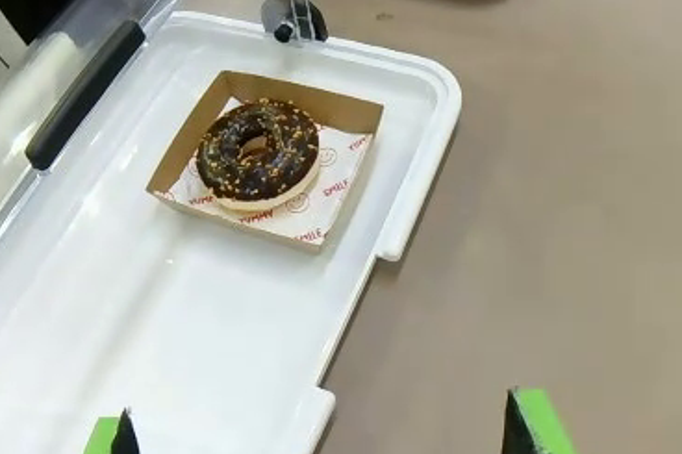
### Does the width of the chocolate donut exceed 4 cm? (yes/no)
yes

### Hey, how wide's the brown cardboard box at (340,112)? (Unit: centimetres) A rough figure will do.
14

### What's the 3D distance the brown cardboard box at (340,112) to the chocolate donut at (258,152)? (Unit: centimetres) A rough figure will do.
7

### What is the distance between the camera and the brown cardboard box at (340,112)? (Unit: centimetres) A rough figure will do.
52

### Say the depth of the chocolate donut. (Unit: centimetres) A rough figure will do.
50

